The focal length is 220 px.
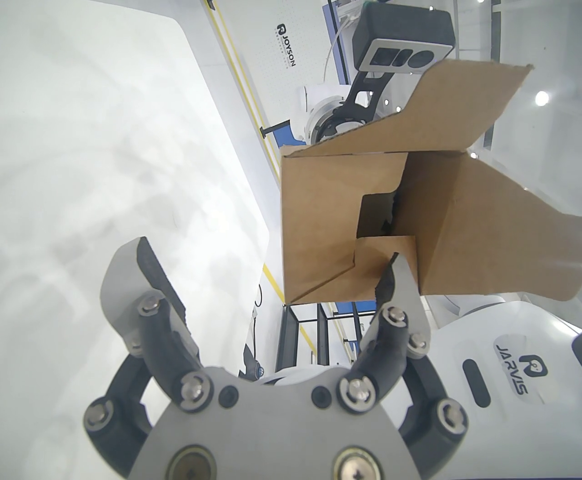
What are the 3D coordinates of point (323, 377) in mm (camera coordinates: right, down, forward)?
(13, 38, 61)

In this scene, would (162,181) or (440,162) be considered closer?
(440,162)

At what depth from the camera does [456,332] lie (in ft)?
1.22

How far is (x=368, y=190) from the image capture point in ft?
0.33

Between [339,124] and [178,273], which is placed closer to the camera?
[339,124]

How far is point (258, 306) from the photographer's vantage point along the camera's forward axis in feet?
6.13

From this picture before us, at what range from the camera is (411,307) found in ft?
0.29

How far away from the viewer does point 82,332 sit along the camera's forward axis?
19.3cm

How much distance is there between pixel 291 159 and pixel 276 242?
2.57 m

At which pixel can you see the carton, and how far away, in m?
[327, 217], 0.105 m

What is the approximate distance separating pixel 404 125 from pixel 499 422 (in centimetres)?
41.6

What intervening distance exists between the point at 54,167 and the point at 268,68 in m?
2.94

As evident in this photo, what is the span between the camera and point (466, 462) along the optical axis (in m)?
0.27

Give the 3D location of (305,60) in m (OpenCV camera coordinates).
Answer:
(0.304, -2.011, 2.290)

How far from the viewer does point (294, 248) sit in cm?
11.3

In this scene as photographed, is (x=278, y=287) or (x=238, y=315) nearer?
(x=238, y=315)

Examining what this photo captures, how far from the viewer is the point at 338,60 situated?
224.9cm

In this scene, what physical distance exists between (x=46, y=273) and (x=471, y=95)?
29.5 cm
